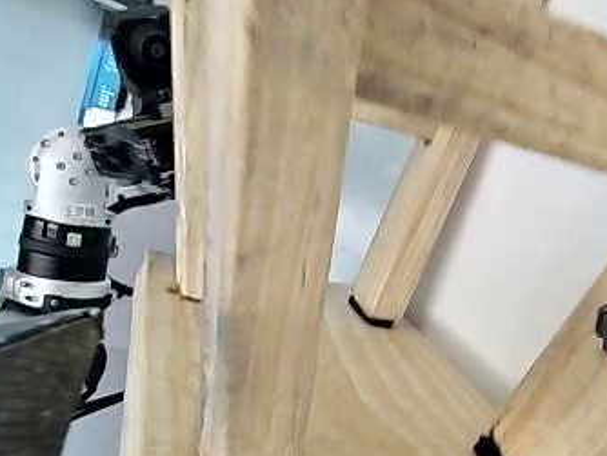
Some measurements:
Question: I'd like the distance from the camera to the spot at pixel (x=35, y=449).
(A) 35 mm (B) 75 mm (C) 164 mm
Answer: (B) 75 mm

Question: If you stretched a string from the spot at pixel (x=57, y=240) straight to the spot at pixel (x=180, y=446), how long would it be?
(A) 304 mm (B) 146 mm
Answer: (A) 304 mm

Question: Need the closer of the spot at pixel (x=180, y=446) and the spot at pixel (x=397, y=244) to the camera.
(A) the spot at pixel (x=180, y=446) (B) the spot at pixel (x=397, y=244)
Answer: (A) the spot at pixel (x=180, y=446)

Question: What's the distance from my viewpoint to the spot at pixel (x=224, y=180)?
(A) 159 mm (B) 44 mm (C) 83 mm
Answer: (C) 83 mm

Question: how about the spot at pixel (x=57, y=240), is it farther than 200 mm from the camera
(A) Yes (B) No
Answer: (A) Yes

